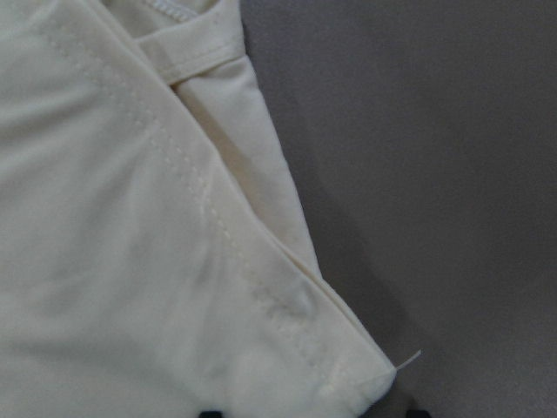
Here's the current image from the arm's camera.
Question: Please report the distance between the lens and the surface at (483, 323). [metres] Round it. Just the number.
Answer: 0.14

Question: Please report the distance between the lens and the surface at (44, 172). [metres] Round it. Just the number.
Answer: 0.13

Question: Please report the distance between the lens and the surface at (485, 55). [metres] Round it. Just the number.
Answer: 0.14

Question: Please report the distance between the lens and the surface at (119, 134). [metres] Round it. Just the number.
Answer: 0.13

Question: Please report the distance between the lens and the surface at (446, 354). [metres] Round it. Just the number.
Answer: 0.14

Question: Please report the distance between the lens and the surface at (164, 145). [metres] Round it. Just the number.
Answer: 0.13

